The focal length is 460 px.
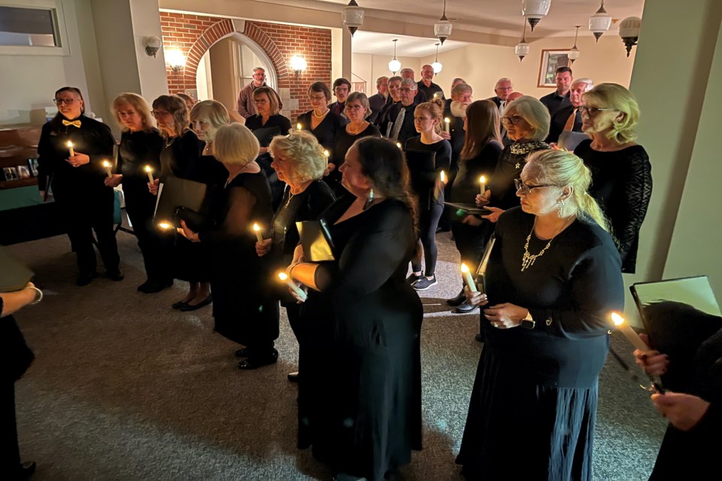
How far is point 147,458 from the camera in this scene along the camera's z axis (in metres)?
2.21

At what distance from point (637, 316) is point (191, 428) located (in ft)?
10.1

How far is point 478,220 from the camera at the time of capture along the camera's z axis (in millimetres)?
3141

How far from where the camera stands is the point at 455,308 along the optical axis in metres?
3.73

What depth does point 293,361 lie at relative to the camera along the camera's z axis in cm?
297

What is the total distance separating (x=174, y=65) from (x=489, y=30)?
925cm

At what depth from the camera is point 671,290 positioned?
49.9 inches

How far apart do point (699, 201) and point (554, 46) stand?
13.5 metres

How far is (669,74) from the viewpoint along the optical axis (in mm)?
2881

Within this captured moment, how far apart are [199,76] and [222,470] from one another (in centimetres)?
1001

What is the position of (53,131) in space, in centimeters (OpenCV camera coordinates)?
(-257, -91, 380)

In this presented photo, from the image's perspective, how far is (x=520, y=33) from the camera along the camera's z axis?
553 inches

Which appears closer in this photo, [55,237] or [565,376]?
[565,376]

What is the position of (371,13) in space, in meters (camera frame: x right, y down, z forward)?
(0.24, -4.94, 9.93)

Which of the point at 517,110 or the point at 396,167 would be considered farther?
the point at 517,110

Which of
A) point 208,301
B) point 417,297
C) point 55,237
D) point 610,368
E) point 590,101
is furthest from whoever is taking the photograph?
point 55,237

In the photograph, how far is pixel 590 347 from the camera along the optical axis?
62.3 inches

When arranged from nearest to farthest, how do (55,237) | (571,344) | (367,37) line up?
(571,344), (55,237), (367,37)

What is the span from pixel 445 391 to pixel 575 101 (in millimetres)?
3881

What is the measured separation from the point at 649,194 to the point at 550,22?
11263mm

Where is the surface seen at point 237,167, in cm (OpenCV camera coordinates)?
(-68, -40, 250)

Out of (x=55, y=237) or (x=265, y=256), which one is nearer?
(x=265, y=256)

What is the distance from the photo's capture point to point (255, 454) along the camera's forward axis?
2232 mm
